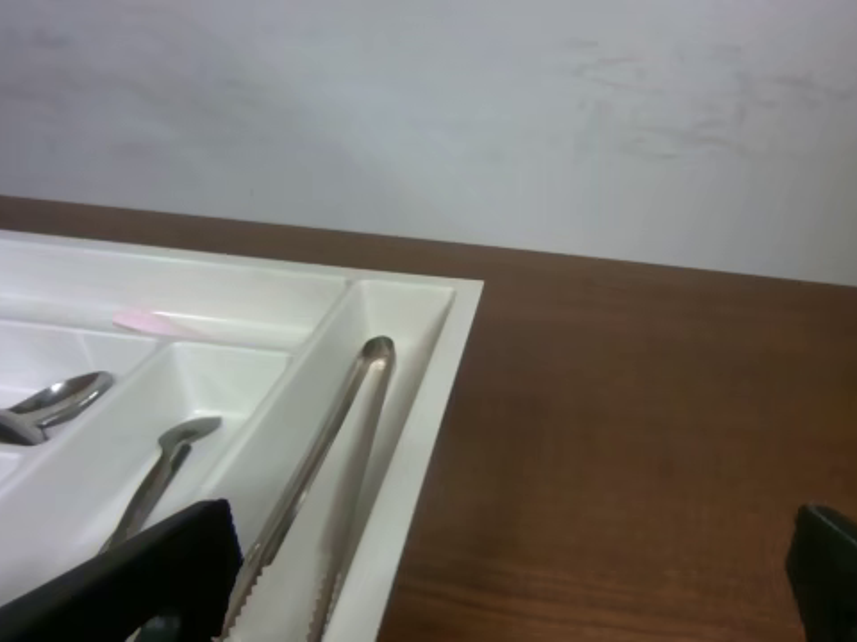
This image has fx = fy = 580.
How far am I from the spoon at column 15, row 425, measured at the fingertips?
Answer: Something like 0.378 m.
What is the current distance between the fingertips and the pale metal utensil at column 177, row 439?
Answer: Approximately 0.316 m.
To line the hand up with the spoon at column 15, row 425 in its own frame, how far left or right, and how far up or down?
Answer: Move 0.291 m left and 0.126 m down.
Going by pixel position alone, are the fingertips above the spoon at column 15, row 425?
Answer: No.
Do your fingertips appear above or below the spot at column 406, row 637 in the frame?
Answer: In the frame, the fingertips are above the spot at column 406, row 637.
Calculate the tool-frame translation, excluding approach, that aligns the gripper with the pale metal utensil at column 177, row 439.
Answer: You'd move 0.196 m left and 0.135 m down.
